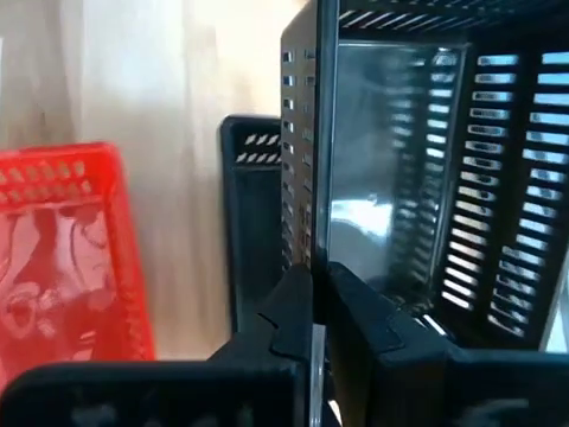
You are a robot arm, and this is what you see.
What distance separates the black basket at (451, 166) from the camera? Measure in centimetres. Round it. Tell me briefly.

Estimated at 20 cm.

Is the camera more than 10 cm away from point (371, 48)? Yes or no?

Yes

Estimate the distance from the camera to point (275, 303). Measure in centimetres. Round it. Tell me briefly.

Estimated at 8 cm.

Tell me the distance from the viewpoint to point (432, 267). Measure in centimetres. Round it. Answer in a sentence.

It's roughly 21 cm from the lens.

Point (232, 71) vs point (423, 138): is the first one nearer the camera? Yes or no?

No

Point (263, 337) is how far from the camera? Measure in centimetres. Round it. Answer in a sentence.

Point (263, 337) sits about 6 cm away.

